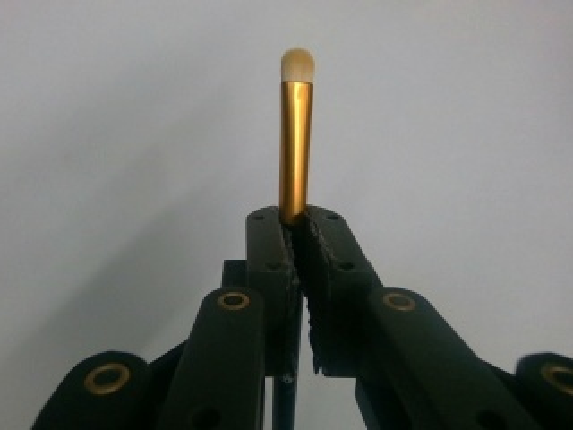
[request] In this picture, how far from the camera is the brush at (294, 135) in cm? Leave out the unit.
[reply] 8.7
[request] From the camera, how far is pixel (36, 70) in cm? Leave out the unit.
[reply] 17.1
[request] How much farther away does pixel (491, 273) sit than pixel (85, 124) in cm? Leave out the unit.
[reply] 2.8
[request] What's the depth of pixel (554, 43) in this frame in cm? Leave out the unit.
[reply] 25.7
